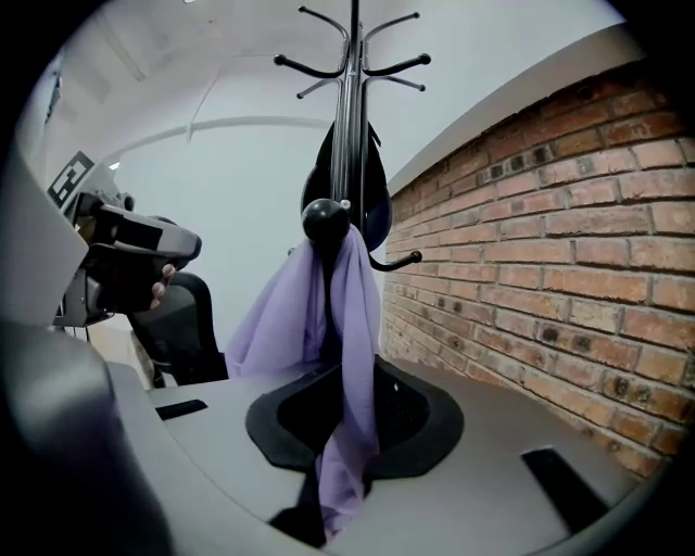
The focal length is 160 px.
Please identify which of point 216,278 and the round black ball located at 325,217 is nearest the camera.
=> the round black ball located at 325,217
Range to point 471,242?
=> 43.2 centimetres
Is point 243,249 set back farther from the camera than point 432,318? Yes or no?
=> yes
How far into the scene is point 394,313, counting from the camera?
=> 87.9 centimetres
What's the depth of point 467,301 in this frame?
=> 44.2 centimetres
